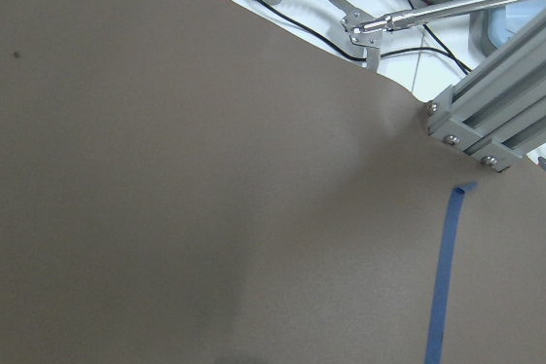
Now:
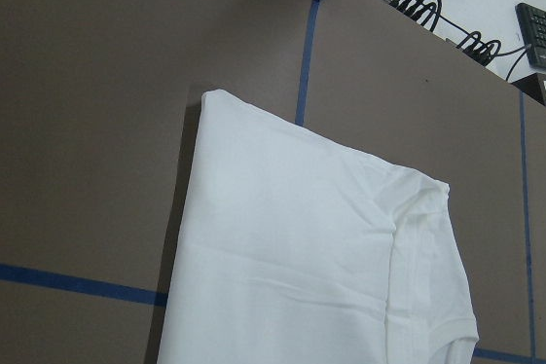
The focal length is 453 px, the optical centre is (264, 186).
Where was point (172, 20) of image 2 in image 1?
[204, 239]
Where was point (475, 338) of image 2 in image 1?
out of view
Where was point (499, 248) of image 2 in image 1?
out of view
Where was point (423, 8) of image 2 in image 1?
out of view
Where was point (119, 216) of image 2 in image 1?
out of view
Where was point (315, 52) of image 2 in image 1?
[458, 281]
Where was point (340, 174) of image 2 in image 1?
out of view
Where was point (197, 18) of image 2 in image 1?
[248, 234]
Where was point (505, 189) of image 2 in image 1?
out of view
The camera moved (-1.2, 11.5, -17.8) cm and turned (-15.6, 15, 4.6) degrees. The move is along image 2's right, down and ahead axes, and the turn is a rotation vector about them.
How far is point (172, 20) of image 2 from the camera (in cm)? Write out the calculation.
Match in image 1: (204, 239)
Lens distortion: small
With the camera's turn undone = (204, 239) rotated by (15.6, -15, -4.6) degrees = (75, 124)
Shift in y = 124 − 20 = 104 px
Pixels from centre = 124 − 186 = -62 px
Depth = (focal length × move down − pixels from centre × move ahead) ÷ shift = (453 × 11.5 − (-62) × (-17.8)) ÷ 104 = (5209.5 − 1103.6) ÷ 104 = 4105.9 ÷ 104 = 39.5 cm
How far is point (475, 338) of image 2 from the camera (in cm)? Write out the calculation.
Match in image 1: out of view, so can't triangulate
Depth ≈ 51.2 cm
